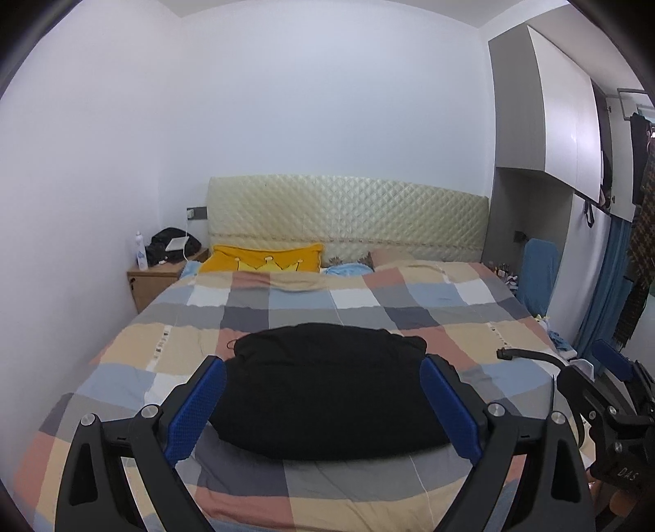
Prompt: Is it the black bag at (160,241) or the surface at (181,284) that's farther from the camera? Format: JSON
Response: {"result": "black bag at (160,241)"}

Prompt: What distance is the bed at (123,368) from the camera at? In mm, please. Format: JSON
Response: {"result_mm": 552}

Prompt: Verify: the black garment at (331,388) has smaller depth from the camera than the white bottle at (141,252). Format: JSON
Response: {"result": true}

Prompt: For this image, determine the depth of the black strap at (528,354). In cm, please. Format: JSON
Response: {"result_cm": 67.7}

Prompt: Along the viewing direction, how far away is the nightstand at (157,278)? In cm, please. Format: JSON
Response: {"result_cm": 120.2}

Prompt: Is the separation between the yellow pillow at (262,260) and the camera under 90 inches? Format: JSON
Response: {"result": true}

